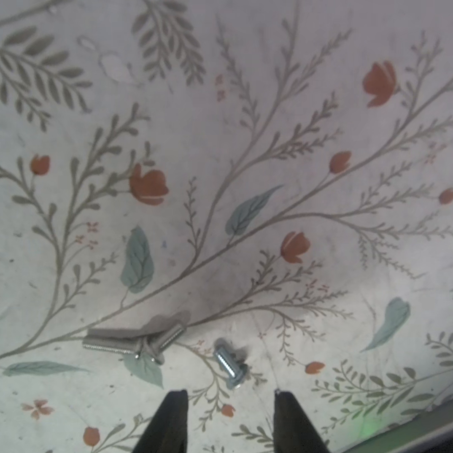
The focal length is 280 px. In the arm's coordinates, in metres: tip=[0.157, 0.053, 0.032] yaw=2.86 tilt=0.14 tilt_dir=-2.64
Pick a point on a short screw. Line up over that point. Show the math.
Short screw: at (231, 365)
Where the gripper would land: (225, 360)
Offset right in the picture ≈ 0.003 m
Offset up in the picture ≈ -0.002 m
Picture right, in the arm's axes = (cos(yaw), sin(yaw)) = (cos(2.86), sin(2.86)) = (-0.961, 0.278)
Picture up, in the arm's axes = (-sin(yaw), cos(yaw)) = (-0.278, -0.961)
Move = offset right × picture right + offset up × picture up = 0.003 × (-0.961, 0.278) + (-0.002) × (-0.278, -0.961) = (-0.002, 0.003) m
New position = tip + move = (0.157, 0.053) + (-0.002, 0.003) = (0.155, 0.056) m
Distance to move = √((-0.002)² + 0.003²) = 0.004 m
Lined up before moving (within 0.02 m)? 0.004 < 0.02, so yes
